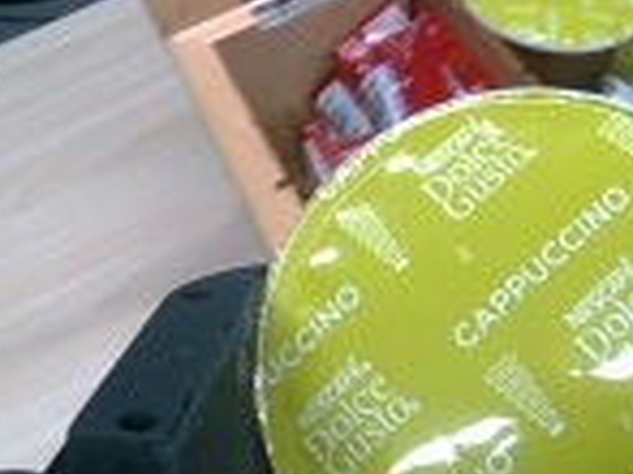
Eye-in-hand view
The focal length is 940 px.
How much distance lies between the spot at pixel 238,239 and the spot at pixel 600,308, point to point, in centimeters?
26.0 cm
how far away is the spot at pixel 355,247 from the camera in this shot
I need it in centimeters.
8.8 cm
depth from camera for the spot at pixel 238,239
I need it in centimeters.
33.4 cm
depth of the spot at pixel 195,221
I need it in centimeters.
34.5 cm
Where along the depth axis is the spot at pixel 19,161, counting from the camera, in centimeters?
39.4 cm
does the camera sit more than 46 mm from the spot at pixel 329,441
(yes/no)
yes
